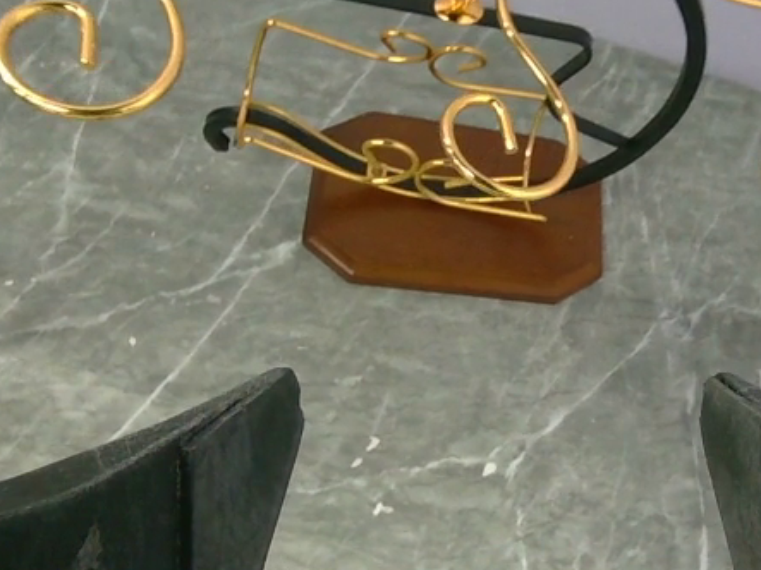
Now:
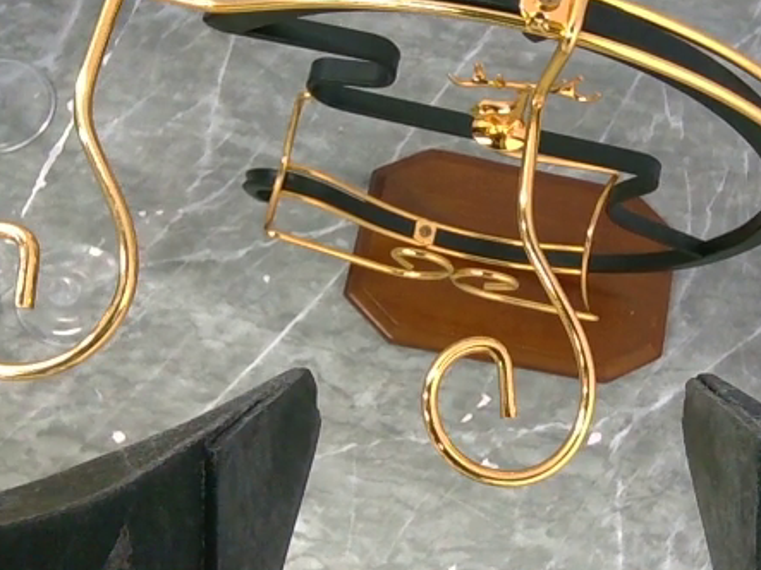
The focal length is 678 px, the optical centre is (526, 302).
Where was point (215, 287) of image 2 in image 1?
[75, 355]
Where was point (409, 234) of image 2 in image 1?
moved
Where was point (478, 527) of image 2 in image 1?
out of view
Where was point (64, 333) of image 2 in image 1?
out of view
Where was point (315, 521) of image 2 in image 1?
out of view
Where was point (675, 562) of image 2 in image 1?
out of view
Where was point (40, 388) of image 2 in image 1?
out of view
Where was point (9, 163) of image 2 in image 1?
out of view
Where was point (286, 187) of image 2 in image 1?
moved
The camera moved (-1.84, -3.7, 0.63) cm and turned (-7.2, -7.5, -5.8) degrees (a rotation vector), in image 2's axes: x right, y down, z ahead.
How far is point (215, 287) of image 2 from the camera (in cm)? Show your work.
In image 1: (75, 355)
Lens distortion: small
With the camera's turn undone = (75, 355) rotated by (7.2, 7.5, 5.8) degrees = (194, 231)
Disparity in y = 231 - 287 = -56 px
Pixels from centre = 231 - 302 = -71 px
Depth = (focal length * move down - pixels from centre * move ahead) / disparity = (678 * (-3.7) - (-71) * 0.63) / (-56) = (-2508.6 - (-44.73)) / (-56) = -2463.87 / (-56) = 44.0 cm
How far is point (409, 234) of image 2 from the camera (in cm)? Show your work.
In image 1: it moved, so can't triangulate
Depth by eye ≈ 42.2 cm
